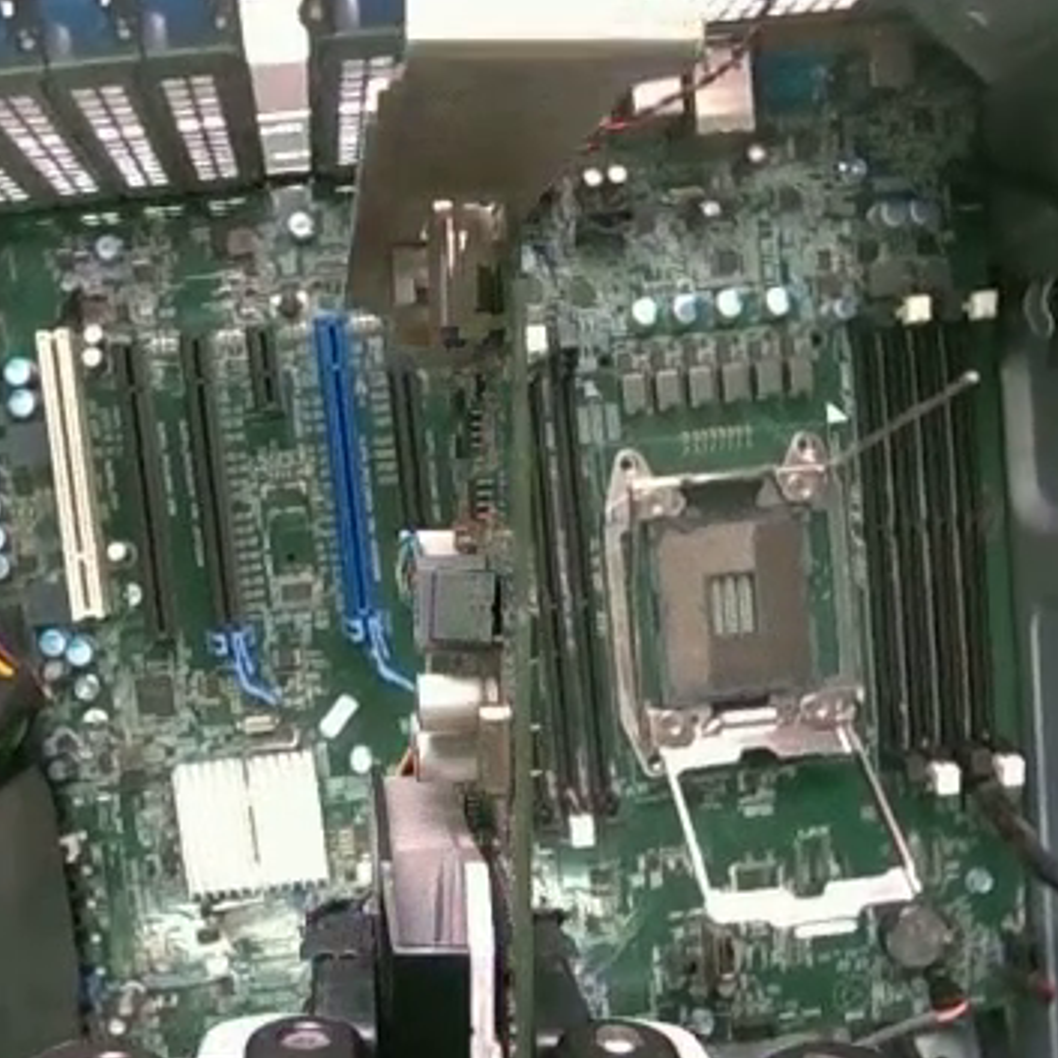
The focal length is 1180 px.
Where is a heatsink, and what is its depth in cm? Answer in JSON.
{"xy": [247, 807], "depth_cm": 36.9}
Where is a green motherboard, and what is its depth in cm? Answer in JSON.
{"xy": [214, 469], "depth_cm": 35.8}
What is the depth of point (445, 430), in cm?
36.3
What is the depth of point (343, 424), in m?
0.356
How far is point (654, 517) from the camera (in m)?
0.363
